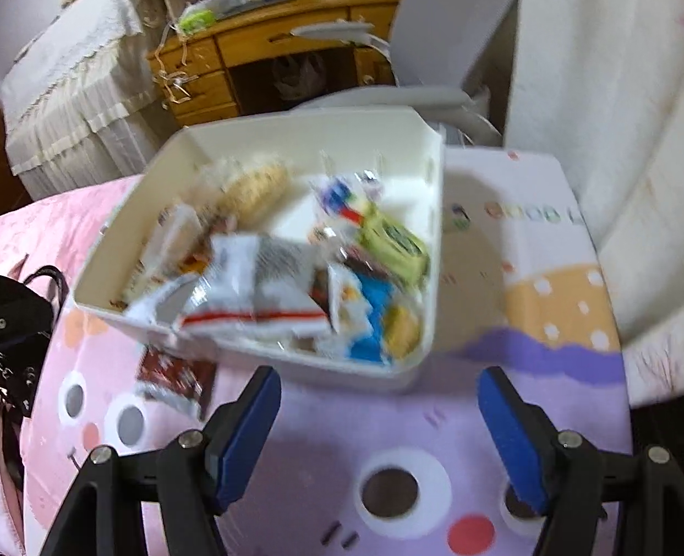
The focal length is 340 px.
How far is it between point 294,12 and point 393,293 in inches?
42.18

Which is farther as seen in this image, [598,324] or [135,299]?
[135,299]

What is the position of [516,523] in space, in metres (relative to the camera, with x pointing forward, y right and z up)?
(0.162, 0.114, -0.170)

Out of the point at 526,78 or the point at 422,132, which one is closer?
the point at 422,132

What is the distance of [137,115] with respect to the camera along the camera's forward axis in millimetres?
1135

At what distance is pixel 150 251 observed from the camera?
27.7cm

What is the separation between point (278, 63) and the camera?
1.35m

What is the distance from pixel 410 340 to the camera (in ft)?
0.76

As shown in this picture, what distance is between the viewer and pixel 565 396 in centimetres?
20.2

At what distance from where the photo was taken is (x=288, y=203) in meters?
0.36

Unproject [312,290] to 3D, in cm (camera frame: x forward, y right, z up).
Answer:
(23.5, -2.1, -0.9)

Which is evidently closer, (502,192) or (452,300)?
(452,300)

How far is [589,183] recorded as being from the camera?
0.904 feet

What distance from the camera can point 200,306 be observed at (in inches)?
7.57

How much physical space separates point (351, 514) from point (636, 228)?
0.31 m

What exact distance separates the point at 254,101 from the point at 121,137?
0.65 meters

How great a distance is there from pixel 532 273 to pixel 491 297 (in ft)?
0.16

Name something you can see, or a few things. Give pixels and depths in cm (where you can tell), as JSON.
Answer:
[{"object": "dark red snack packet", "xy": [172, 375], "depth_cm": 25.7}, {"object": "white curtain", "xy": [652, 123]}, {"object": "white sachet", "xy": [263, 283], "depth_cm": 20.2}, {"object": "white plastic bin", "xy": [433, 254], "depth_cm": 18.9}]
